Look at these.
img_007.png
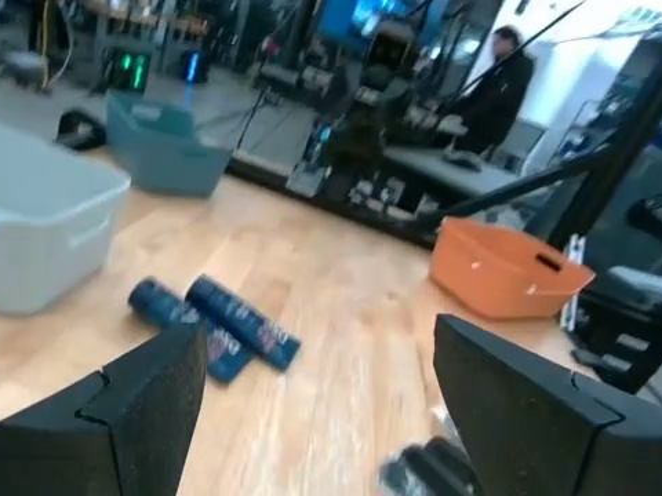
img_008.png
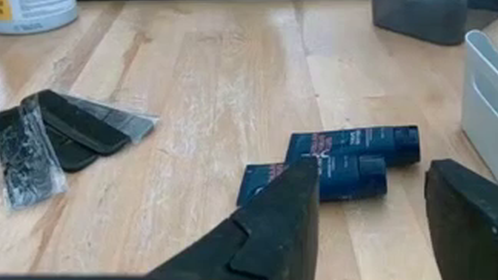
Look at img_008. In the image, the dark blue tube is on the right.
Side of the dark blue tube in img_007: left.
